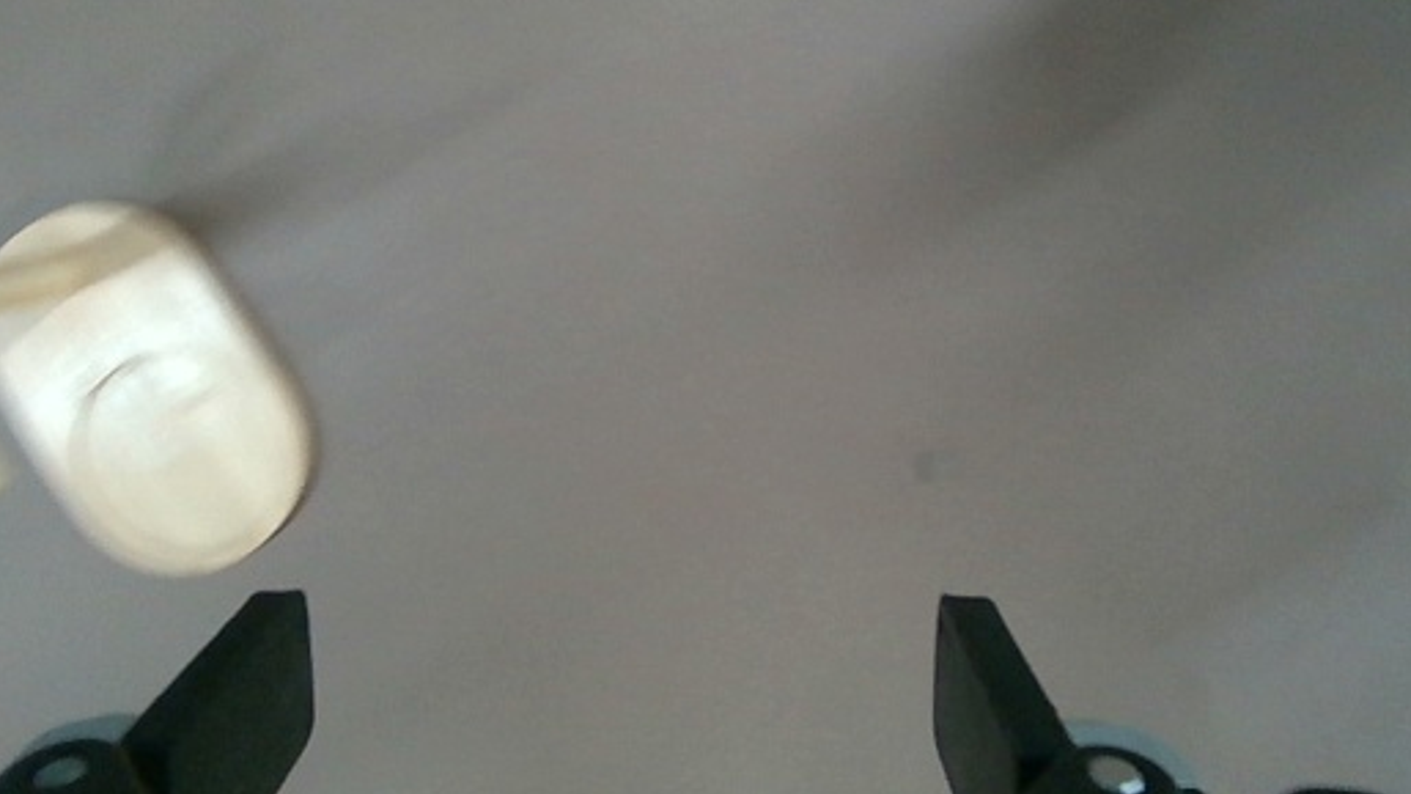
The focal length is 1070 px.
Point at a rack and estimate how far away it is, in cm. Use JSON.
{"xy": [146, 424], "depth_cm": 59.4}
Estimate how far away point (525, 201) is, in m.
0.599
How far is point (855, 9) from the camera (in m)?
0.593
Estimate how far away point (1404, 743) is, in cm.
64.5
